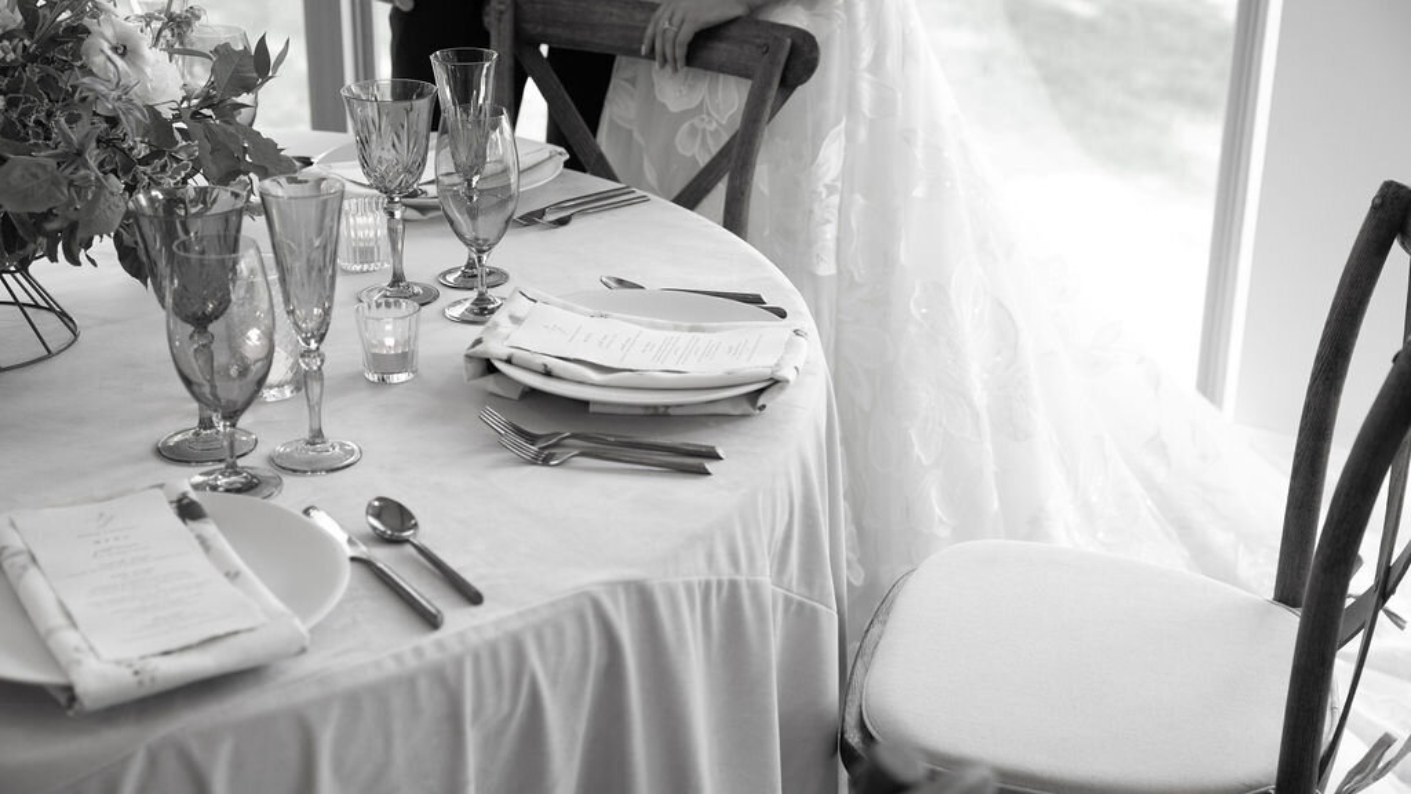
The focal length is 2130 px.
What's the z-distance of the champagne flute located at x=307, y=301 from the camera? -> 1.7m
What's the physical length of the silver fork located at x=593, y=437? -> 0.2m
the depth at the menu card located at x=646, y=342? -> 1.9m
